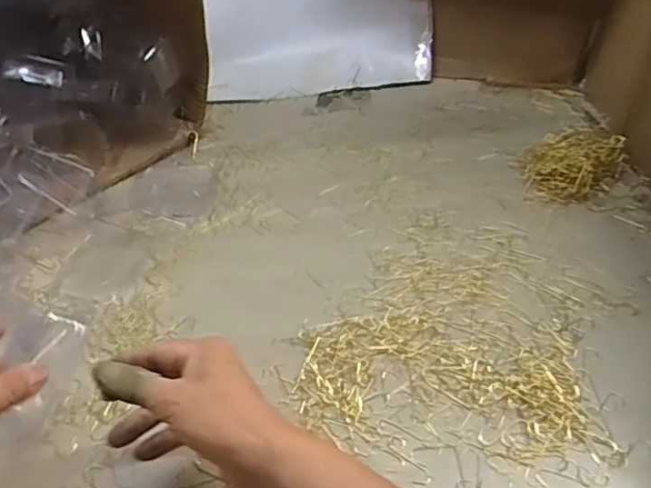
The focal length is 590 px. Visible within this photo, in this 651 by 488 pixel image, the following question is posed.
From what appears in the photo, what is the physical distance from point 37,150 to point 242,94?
12.68 inches

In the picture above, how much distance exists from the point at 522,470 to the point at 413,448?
0.263ft

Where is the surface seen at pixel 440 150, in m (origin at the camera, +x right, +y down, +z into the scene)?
(0.146, -0.119, 0.748)

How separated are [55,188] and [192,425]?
391mm

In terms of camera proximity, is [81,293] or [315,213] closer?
[81,293]

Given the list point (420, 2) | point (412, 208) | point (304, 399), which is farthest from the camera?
point (420, 2)

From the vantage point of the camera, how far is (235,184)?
2.273ft

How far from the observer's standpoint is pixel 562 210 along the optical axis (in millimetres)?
658

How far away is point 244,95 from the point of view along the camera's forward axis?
856mm

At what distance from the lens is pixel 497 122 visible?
2.634 feet

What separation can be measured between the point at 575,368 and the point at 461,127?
0.393 meters

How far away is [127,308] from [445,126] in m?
0.473

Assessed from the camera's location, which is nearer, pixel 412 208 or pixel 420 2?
pixel 412 208

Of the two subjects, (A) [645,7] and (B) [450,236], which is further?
(A) [645,7]

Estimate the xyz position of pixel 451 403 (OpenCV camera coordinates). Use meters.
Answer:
(0.101, 0.129, 0.476)

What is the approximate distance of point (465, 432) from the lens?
45.7 centimetres

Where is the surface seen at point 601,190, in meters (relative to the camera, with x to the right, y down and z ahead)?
(0.319, -0.062, 0.680)

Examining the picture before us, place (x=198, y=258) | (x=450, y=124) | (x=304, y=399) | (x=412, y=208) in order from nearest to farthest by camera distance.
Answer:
(x=304, y=399) → (x=198, y=258) → (x=412, y=208) → (x=450, y=124)

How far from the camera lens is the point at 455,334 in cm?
52.7

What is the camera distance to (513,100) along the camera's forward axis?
85.1cm

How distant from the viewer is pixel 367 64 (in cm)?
86.7

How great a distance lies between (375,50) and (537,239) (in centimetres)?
40.0

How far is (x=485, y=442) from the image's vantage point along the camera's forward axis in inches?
17.76
